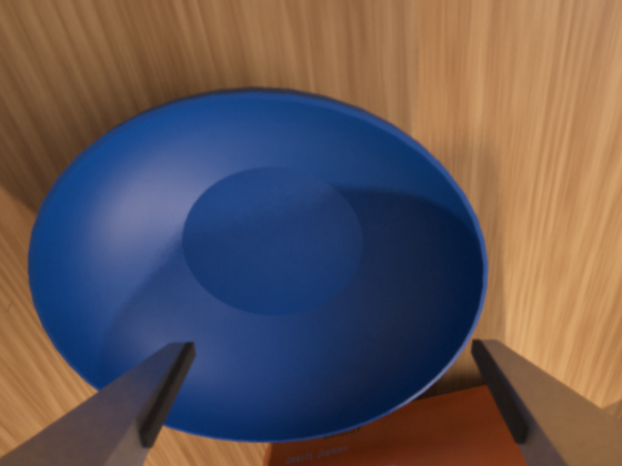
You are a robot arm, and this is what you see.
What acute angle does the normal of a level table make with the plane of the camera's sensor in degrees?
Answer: 58
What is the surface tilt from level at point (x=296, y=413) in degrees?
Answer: 71
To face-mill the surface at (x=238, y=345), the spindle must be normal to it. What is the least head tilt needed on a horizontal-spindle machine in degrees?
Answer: 57
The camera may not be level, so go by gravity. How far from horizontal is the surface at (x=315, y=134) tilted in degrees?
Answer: 33
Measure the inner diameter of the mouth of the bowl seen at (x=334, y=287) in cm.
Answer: 12.9
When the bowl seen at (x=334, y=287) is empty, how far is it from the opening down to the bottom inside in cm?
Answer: 3.6
